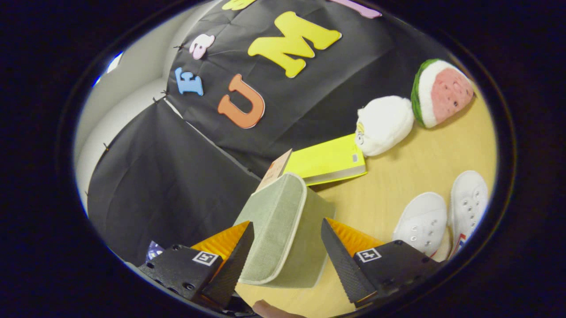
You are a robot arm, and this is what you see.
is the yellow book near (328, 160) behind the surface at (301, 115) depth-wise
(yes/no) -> no
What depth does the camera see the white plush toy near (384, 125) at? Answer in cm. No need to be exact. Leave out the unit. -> 27
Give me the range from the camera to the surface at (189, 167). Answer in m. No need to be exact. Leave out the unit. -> 0.79
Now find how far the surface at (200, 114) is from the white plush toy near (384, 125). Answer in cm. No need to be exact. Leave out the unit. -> 101
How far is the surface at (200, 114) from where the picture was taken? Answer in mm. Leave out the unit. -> 792
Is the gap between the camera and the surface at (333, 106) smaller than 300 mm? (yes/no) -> no
